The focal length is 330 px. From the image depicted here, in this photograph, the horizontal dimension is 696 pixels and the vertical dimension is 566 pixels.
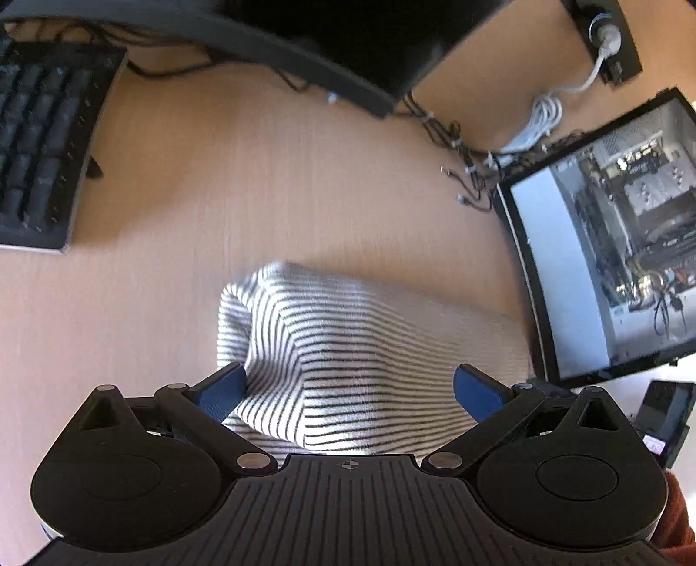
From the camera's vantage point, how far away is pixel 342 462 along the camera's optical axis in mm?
61

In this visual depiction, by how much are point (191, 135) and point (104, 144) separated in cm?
6.7

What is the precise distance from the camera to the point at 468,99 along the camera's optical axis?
0.40 metres

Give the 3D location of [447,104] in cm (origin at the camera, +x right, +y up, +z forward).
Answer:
(14.2, 26.5, 40.3)

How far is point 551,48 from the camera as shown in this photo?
0.943ft

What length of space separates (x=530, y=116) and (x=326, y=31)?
0.45m

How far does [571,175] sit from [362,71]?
0.46 m

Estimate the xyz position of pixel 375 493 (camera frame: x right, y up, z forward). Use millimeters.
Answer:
(5, -38, 51)

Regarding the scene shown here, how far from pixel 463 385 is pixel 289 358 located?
76 mm

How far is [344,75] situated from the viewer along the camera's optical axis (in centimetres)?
15.7

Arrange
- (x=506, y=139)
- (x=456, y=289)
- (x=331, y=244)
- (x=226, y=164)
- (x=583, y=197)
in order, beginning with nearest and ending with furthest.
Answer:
(x=226, y=164) < (x=331, y=244) < (x=456, y=289) < (x=583, y=197) < (x=506, y=139)

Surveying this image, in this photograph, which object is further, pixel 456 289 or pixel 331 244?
pixel 456 289

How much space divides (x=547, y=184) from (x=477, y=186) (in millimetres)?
121

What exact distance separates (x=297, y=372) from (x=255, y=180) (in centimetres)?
15.0

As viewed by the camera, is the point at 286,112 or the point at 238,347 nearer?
the point at 238,347

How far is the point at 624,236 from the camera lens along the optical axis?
0.34 meters

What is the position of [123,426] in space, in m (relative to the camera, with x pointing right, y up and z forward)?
(-0.057, -0.035, 0.061)

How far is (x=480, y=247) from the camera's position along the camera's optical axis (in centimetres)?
41.6

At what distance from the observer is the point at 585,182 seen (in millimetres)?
405

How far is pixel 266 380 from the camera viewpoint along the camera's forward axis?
0.455ft

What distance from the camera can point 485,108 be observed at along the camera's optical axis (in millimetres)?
412

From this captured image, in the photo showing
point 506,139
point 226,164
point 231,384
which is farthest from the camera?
point 506,139

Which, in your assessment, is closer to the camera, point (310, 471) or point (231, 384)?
point (310, 471)
